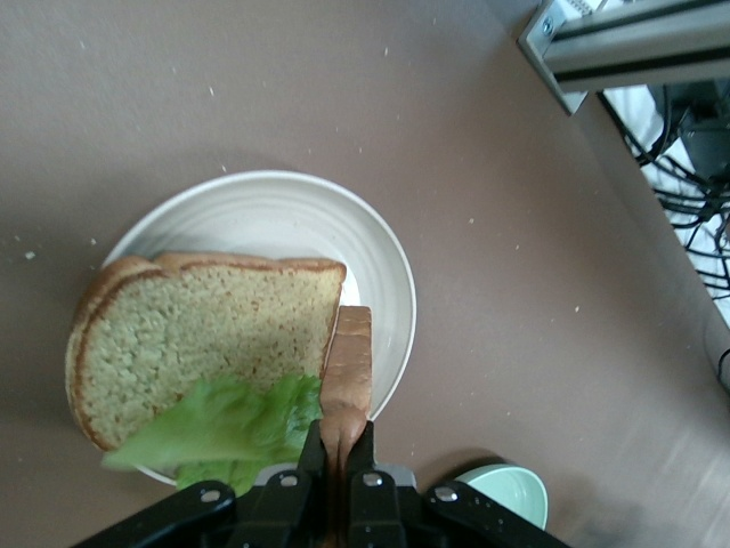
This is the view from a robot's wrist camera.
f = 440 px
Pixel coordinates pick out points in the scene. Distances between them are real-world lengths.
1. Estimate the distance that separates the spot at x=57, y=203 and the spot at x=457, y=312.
~28.2 cm
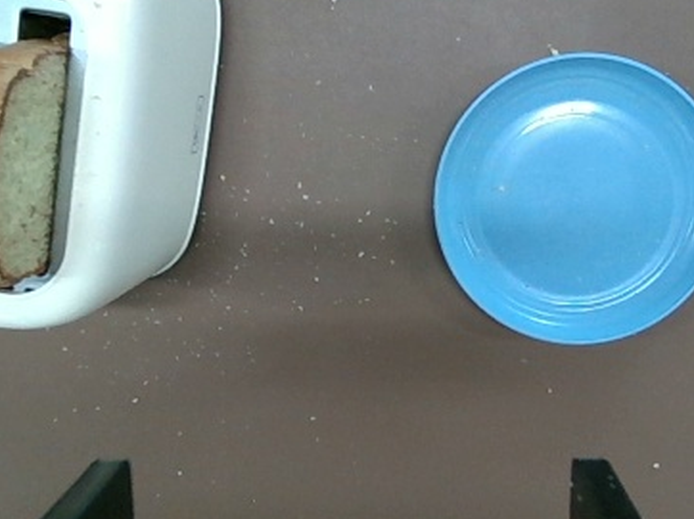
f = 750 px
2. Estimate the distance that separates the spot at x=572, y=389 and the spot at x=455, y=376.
~8.6 cm
